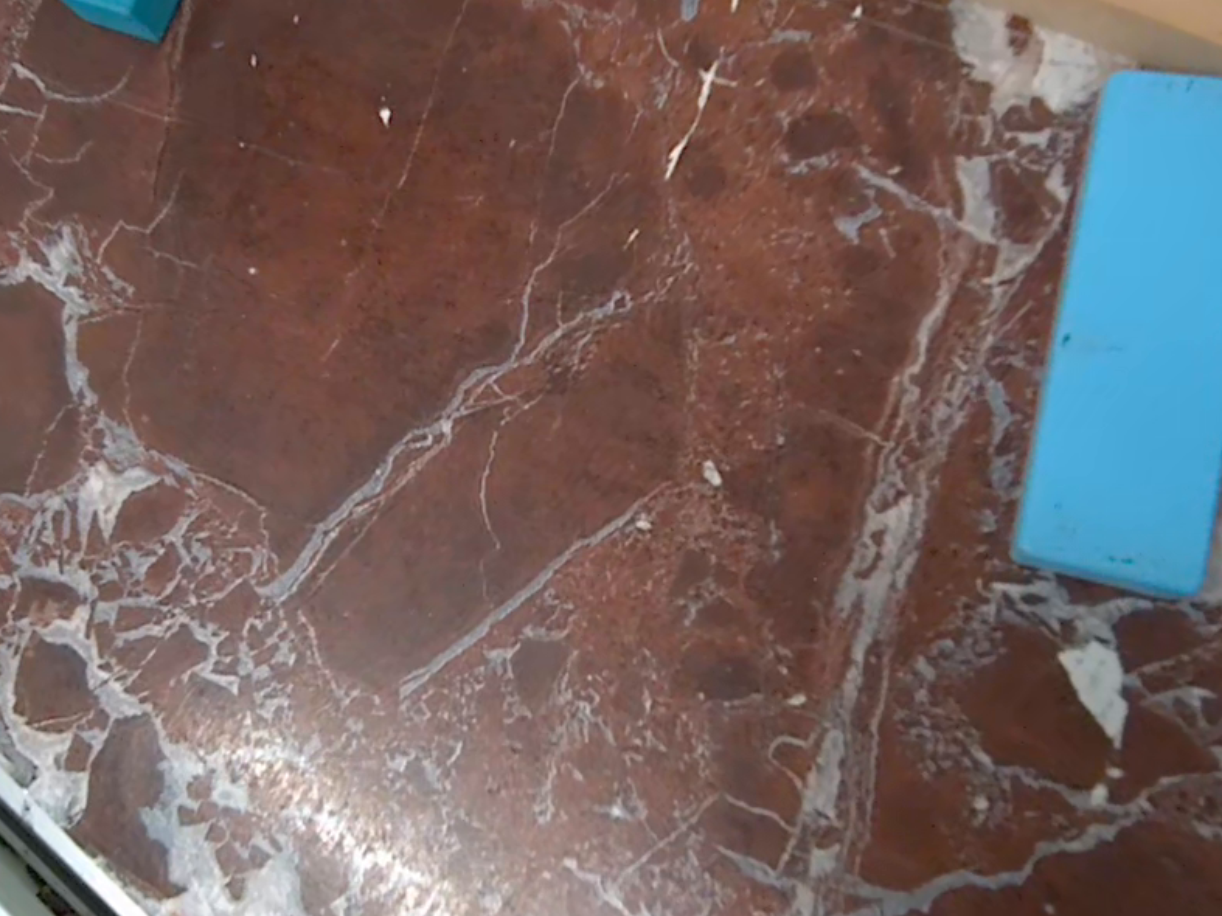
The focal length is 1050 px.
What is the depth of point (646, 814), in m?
0.21
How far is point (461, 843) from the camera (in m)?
0.22
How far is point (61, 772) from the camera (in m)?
0.25
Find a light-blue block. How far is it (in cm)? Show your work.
Position in the image: (1163, 263)
Opposite edges: (1105, 581), (1196, 78)
Span in pixels = sqrt((1196 - 1105)**2 + (581 - 78)**2) = 511 px
Physical span ~ 8.8 cm
Depth = focal length * physical span / span in pixels = 1050 * 8.8 / 511 = 18.1 cm
